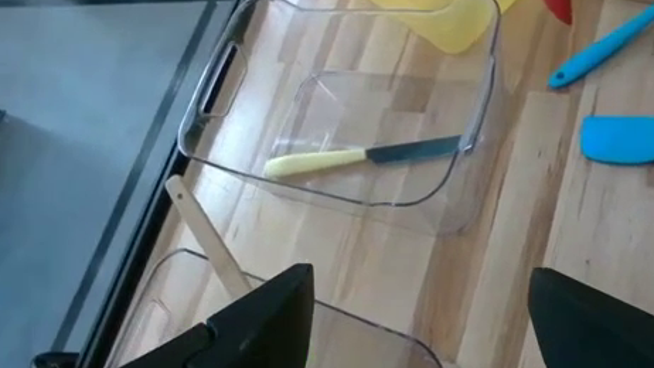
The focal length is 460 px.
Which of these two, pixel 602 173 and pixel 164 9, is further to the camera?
pixel 164 9

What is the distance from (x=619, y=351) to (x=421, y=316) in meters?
0.303

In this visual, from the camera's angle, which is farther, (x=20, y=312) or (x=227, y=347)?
(x=20, y=312)

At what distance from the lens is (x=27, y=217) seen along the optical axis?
2281 mm

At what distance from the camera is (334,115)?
478 millimetres

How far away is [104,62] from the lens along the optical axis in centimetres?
249.7

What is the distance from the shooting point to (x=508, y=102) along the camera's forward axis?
38.8cm

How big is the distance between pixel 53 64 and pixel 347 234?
9.356 ft

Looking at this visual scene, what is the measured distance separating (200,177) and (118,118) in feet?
6.310

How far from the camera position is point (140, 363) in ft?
0.216

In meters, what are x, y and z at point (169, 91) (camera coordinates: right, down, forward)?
(-0.691, -0.408, 2.145)

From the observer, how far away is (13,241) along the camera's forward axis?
2.260m

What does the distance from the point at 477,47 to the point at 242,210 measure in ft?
0.933

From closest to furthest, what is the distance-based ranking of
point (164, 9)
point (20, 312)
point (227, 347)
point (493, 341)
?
point (227, 347) < point (493, 341) < point (20, 312) < point (164, 9)

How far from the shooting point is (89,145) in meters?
2.271

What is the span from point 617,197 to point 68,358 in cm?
55.8

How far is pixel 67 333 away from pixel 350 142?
1.864 meters

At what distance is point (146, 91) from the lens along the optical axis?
222.7 cm

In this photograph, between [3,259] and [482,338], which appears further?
[3,259]

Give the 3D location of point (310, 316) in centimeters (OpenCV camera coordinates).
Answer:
(-0.4, 3.1, 10.5)

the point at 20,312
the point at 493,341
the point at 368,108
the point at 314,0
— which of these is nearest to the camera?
the point at 493,341

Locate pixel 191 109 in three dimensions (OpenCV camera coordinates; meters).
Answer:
(-0.159, -0.088, 0.575)

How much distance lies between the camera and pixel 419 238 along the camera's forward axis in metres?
0.382
